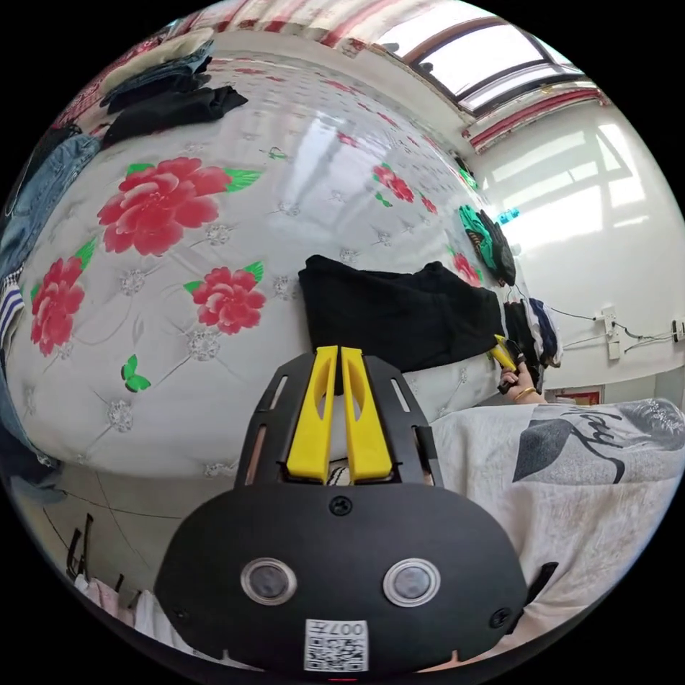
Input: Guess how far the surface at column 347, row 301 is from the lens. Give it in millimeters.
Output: It's about 275 mm away.
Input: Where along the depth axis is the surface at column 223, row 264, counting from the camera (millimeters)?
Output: Maybe 215 mm.
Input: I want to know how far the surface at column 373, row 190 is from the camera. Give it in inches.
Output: 16.1 in, roughly.
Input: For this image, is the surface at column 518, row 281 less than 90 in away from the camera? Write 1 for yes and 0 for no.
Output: 1
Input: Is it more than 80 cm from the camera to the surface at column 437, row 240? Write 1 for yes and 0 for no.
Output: 0
